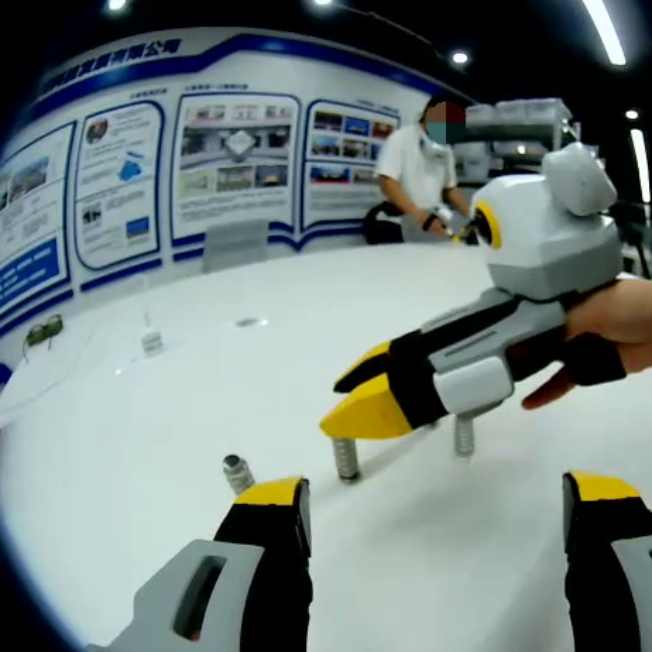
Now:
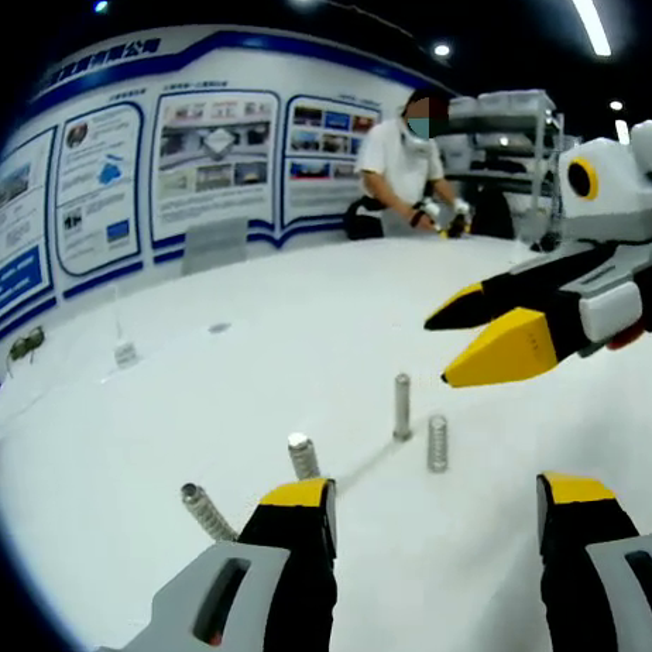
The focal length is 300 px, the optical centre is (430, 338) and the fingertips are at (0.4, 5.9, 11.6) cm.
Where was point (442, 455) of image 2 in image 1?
[469, 440]
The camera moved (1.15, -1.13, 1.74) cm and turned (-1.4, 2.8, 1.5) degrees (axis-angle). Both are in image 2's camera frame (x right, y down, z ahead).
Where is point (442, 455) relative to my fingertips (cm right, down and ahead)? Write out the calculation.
In image 1: (469, 440)
Lens distortion: small
With the camera's turn undone = (469, 440) rotated by (1.4, -2.8, -1.5) degrees = (456, 431)
Disparity in y = 431 − 455 = -24 px
Pixels from centre = 431 − 338 = 93 px
Depth = (focal length × move down − pixels from centre × move ahead) ÷ disparity = (300 × (-1.13) − 93 × 1.74) ÷ (-24) = (-339 − 161.82) ÷ (-24) = -500.82 ÷ (-24) = 20.9 cm
Right of the camera ≈ 0.9 cm
Down from the camera ≈ 8.6 cm
From the fingertips = (right, down, depth) − fingertips = (0.9, 8.6, 20.9) − (0.4, 5.9, 11.6) = (0.5, 2.7, 9.3) cm
Is that point where the fingertips would close? no
